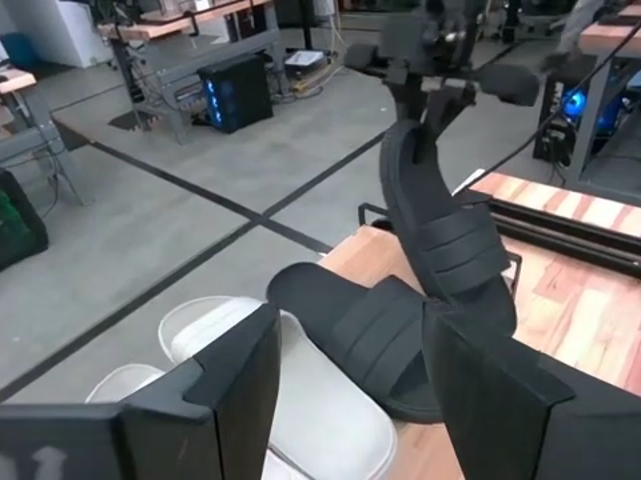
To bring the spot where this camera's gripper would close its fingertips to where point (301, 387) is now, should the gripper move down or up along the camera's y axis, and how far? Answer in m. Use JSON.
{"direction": "down", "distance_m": 0.102}

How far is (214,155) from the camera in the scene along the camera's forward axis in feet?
10.36

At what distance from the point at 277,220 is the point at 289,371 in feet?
6.73

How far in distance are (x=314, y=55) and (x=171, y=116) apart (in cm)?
168.8

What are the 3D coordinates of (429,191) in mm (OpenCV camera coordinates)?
(111, -50, 445)

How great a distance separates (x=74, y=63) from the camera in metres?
5.42

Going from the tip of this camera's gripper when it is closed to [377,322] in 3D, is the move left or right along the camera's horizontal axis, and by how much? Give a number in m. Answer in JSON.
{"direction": "right", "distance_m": 0.040}

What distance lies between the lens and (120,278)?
2160mm

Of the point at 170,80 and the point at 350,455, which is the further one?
the point at 170,80

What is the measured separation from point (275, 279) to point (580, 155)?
6.445 ft

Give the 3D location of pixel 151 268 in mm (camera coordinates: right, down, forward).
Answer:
(-867, 147, 2189)

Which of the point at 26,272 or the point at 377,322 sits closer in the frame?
the point at 377,322

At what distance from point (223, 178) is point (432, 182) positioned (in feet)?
8.37

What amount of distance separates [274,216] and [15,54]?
5.41 metres

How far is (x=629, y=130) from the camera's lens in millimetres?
2331

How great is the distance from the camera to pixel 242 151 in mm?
3142

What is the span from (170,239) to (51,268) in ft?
2.15

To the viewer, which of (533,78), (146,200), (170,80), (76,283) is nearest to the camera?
(533,78)

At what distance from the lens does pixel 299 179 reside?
2718mm

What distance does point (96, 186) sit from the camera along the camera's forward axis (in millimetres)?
2998

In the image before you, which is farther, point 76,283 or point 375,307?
point 76,283

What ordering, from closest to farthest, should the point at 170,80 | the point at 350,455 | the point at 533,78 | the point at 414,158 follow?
1. the point at 350,455
2. the point at 533,78
3. the point at 414,158
4. the point at 170,80

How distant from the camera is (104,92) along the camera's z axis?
4729mm

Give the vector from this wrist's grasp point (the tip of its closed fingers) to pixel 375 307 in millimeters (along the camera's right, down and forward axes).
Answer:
(40, 38, 262)

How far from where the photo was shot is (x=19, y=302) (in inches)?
82.90

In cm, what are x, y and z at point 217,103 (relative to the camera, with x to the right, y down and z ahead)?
(-79.4, -104.6, 329.3)

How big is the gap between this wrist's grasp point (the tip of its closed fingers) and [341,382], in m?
0.26
